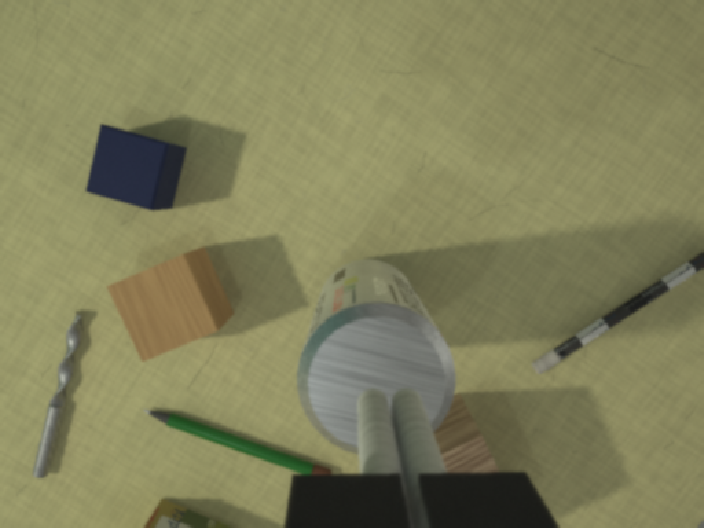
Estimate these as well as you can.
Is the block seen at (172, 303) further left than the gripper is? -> Yep
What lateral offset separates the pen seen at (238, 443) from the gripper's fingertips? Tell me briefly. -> Measured left/right from the fingertips, the pen seen at (238, 443) sits 2.7 inches left.
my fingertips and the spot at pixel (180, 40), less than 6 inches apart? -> Nope
